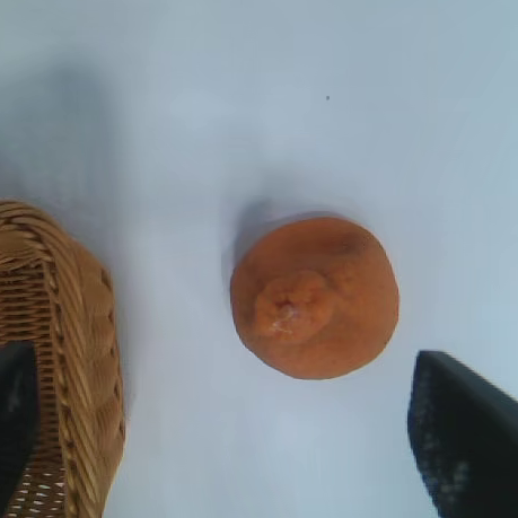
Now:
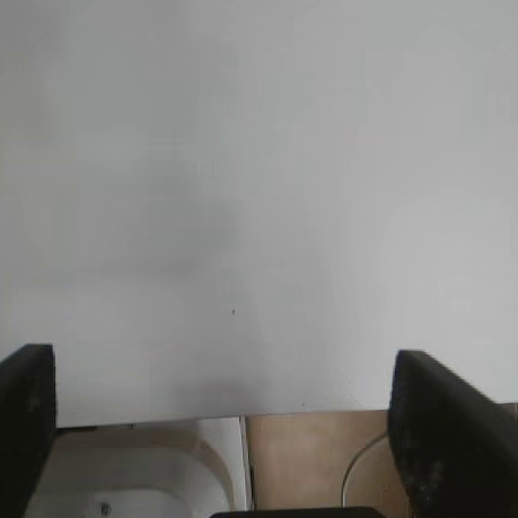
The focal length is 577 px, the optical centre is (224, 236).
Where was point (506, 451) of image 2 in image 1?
on the gripper
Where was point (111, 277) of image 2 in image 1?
out of view
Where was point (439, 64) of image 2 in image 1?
out of view
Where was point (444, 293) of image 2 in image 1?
out of view
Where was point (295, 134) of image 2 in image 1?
out of view
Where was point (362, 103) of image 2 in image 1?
out of view
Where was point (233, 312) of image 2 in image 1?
out of view
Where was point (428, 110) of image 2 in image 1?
out of view
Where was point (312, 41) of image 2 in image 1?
out of view
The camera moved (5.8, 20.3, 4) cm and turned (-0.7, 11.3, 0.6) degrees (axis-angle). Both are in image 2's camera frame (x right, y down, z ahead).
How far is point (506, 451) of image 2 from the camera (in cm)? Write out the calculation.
Same point in image 1: it moves with the camera, so can't triangulate
Depth ≈ 8.1 cm
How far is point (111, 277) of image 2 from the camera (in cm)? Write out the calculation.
Same point in image 1: out of view, so can't triangulate
Depth ≈ 28.9 cm
